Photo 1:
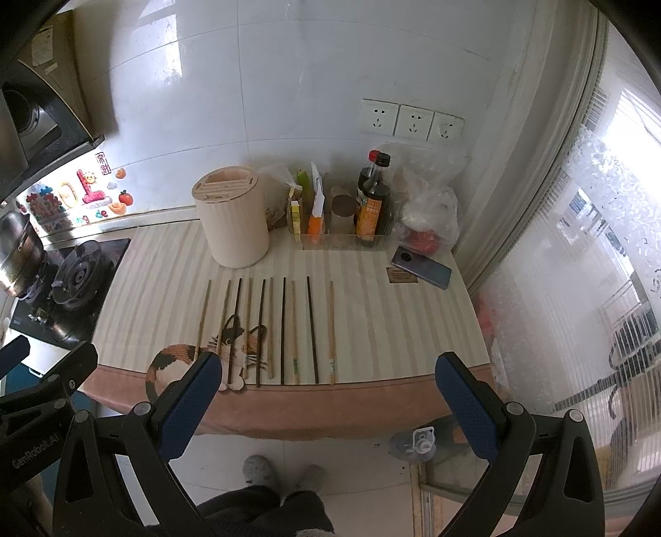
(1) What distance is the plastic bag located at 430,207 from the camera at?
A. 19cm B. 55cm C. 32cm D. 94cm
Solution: B
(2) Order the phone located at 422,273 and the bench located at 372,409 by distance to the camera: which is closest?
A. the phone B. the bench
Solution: B
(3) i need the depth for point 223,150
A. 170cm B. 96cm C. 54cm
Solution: C
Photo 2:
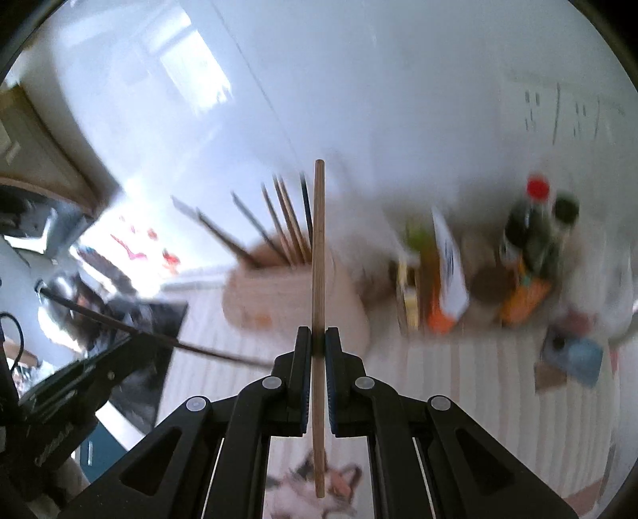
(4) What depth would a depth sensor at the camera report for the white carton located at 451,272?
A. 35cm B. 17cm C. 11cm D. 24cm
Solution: D
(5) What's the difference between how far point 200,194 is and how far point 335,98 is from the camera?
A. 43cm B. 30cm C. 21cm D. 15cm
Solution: D
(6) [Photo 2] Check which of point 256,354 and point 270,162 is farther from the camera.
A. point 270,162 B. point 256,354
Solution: B
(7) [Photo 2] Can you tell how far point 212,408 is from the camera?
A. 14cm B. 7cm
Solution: B
